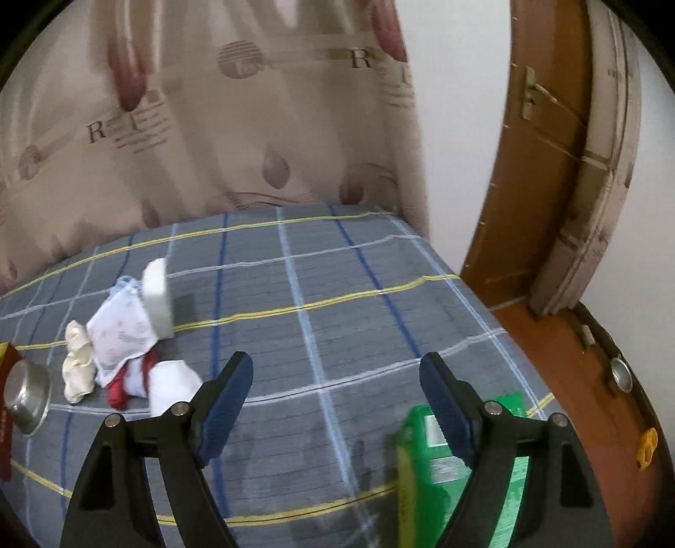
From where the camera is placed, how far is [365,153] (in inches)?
18.45

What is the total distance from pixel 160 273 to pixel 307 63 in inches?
15.79

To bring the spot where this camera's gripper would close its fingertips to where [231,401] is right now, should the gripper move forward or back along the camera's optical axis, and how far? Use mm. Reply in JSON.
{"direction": "back", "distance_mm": 51}

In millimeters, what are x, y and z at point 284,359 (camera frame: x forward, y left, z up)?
(248, 51, -73)

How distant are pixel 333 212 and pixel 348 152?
126 millimetres

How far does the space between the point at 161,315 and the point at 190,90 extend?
363mm

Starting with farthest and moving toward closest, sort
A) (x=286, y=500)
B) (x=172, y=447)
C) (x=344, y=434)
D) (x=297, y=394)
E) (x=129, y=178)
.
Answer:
(x=129, y=178) > (x=297, y=394) > (x=344, y=434) > (x=286, y=500) > (x=172, y=447)

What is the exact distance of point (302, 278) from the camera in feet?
1.136

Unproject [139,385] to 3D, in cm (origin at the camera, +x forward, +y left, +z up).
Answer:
(18.6, 19.1, -9.6)

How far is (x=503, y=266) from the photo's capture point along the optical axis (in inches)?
36.11

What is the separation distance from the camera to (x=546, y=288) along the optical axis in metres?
0.949

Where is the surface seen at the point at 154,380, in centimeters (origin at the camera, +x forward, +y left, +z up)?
(17.7, 16.0, -8.4)

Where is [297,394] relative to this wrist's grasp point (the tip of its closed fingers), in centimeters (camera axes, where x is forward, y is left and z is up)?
(8.9, 3.6, -6.1)

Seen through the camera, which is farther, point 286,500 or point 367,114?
point 367,114

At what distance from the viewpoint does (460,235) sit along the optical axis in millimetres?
721

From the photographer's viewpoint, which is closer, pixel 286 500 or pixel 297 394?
pixel 286 500

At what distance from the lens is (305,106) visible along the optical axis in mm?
374

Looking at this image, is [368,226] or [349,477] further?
[368,226]

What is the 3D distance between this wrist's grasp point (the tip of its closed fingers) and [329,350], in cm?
13.2

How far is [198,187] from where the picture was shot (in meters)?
0.411

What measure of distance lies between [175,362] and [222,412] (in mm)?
164

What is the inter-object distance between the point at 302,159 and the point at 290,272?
23.9 cm

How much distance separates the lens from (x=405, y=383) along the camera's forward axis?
22.7cm

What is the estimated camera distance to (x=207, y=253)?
0.382 meters

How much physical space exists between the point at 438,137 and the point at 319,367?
0.549 metres

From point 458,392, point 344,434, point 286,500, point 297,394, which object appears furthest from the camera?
point 297,394

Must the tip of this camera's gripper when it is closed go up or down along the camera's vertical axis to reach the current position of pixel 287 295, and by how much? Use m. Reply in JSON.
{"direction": "up", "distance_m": 0.025}
